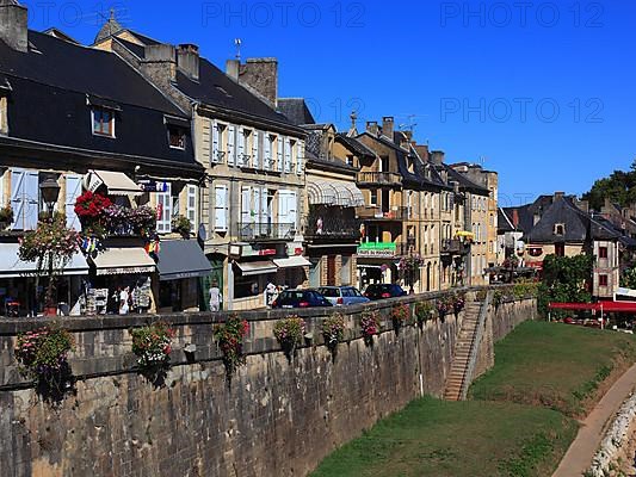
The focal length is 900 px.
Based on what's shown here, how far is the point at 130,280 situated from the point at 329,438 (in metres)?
9.87

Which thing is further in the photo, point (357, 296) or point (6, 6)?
point (357, 296)

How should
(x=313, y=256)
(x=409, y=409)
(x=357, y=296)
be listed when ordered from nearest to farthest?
(x=409, y=409) < (x=357, y=296) < (x=313, y=256)

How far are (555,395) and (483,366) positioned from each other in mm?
5157

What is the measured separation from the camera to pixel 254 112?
1591 inches

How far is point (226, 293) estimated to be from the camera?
38378mm

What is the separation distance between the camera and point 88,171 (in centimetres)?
2913

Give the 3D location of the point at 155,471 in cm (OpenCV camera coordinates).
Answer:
(-316, 454, 1747)

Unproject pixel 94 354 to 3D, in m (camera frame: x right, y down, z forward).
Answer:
(-4.02, 2.10, 16.16)

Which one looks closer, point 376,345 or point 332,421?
point 332,421

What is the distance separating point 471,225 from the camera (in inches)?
3085

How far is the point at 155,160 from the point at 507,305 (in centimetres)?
3028

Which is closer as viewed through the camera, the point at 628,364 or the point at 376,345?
the point at 376,345

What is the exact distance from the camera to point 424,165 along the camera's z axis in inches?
2706

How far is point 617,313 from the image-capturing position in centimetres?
7067

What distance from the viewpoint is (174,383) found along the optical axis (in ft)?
60.9

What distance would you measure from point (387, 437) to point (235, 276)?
12540mm

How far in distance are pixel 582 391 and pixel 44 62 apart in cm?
2793

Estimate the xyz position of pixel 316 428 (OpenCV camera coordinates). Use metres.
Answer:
(-0.03, 5.39, 25.39)

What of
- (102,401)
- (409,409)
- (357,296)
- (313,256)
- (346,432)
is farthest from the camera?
(313,256)

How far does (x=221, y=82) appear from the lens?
142ft

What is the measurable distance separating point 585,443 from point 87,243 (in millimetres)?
20541

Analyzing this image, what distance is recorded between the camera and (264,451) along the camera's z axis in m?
22.0
